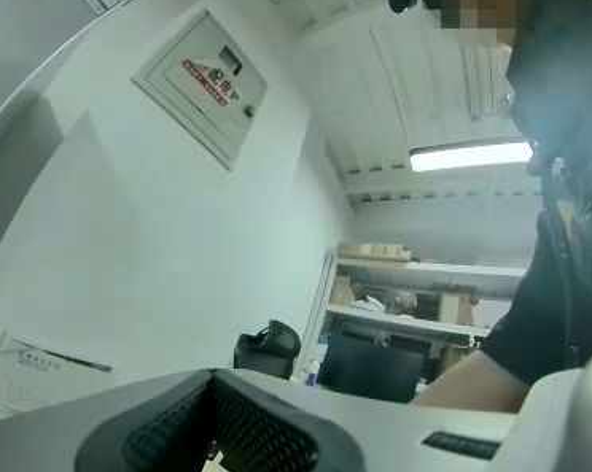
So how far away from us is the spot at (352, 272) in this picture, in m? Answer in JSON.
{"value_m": 2.349}
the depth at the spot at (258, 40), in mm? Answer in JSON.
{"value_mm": 1083}
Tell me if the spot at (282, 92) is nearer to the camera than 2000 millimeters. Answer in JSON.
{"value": true}
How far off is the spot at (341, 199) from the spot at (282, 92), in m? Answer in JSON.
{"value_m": 1.557}
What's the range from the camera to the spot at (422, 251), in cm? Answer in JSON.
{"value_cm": 259.9}
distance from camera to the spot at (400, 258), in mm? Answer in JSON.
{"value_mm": 1928}
